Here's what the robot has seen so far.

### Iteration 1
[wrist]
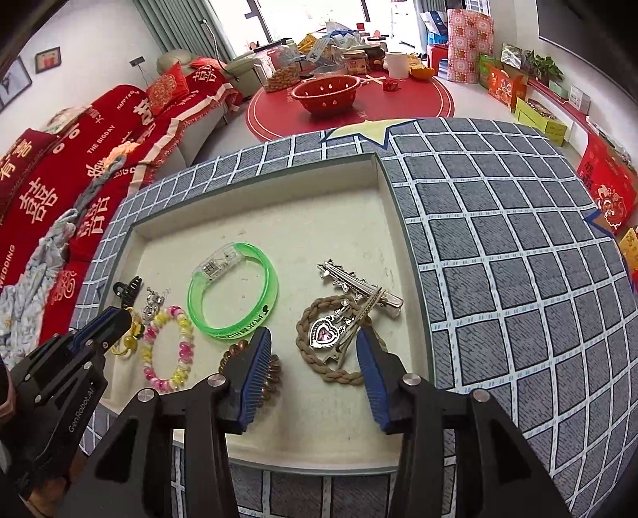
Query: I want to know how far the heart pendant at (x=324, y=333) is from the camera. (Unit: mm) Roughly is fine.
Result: 146

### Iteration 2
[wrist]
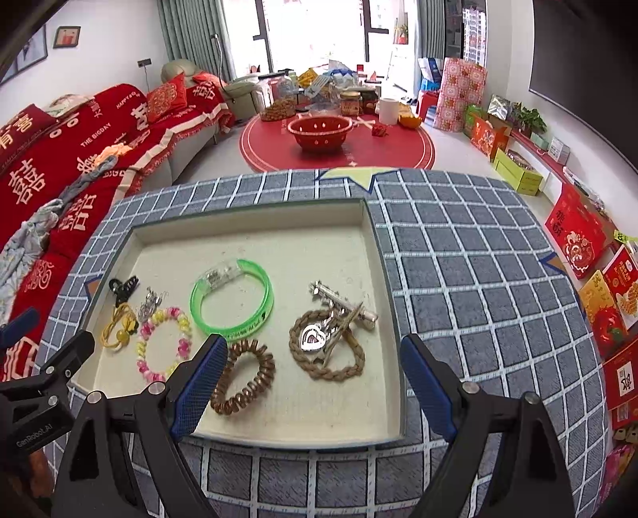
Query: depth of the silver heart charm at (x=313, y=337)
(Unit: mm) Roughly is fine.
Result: 179
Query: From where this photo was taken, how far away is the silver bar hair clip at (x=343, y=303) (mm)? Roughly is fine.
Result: 192
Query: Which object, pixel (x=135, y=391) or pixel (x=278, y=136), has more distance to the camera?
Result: pixel (x=278, y=136)
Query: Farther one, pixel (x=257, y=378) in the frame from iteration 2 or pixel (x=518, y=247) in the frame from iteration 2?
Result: pixel (x=518, y=247) in the frame from iteration 2
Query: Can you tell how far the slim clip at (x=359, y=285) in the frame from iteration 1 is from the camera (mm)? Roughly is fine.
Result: 154
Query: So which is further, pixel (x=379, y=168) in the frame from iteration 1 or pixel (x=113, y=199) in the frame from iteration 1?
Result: pixel (x=113, y=199) in the frame from iteration 1
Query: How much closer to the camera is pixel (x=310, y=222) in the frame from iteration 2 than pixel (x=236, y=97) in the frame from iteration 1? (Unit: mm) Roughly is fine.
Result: 1434
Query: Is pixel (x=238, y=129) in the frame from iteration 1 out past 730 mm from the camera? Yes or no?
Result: yes
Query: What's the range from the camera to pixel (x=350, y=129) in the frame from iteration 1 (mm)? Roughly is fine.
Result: 266
